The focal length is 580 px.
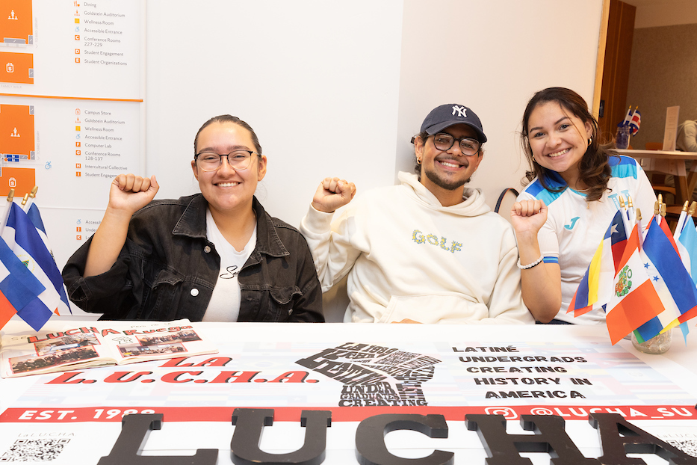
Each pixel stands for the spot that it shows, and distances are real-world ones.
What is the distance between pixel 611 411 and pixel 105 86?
1877mm

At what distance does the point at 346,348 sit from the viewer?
135cm

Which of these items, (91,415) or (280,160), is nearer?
(91,415)

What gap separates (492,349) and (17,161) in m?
1.76

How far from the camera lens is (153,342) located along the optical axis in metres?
1.35

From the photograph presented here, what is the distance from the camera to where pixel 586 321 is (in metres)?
1.89

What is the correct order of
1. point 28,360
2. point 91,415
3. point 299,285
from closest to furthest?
1. point 91,415
2. point 28,360
3. point 299,285

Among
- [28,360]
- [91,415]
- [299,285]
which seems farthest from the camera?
[299,285]

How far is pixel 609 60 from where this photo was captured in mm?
7466

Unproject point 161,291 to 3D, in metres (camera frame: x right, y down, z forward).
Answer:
(-0.56, 0.18, 1.76)

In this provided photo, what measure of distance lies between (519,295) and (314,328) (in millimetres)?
849

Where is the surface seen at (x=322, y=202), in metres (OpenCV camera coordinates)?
(-0.08, -0.10, 1.91)

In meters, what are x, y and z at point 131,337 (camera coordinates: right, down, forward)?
(-0.51, 0.25, 1.37)

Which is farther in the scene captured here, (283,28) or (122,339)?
(283,28)

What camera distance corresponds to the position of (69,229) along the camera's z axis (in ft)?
7.05

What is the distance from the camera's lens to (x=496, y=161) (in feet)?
8.15

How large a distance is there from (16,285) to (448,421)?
38.1 inches

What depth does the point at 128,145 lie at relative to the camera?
83.4 inches

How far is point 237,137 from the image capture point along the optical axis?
1800 mm

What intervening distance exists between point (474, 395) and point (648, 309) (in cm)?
49

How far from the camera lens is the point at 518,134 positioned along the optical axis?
251cm

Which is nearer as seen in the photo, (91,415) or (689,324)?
(91,415)

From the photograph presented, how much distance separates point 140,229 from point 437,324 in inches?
37.3
